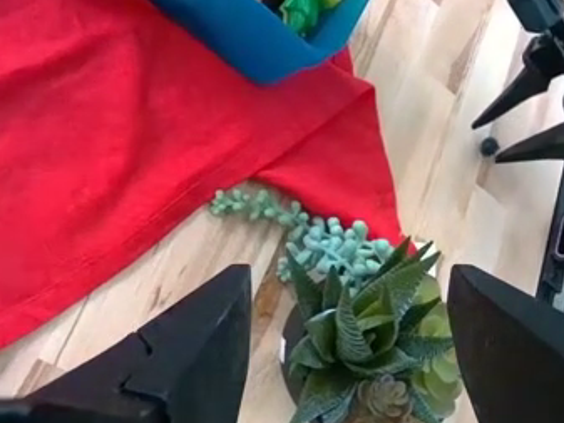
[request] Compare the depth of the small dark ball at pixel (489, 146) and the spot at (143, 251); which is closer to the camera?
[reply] the spot at (143, 251)
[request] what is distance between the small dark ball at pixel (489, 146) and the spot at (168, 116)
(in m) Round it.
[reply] 0.27m
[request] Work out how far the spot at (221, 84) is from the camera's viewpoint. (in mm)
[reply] 325mm
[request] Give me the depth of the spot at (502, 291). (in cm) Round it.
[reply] 9cm
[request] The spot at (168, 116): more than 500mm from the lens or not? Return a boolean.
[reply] false
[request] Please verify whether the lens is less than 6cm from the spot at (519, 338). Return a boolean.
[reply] false
